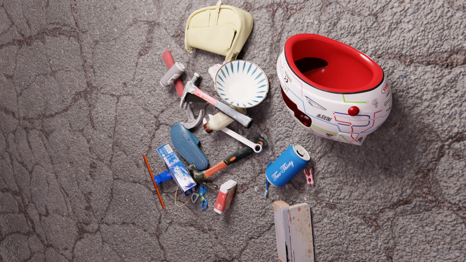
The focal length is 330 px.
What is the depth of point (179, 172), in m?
1.295
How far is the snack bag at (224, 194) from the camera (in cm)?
124.7
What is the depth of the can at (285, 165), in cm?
109.2
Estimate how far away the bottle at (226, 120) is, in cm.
118.1
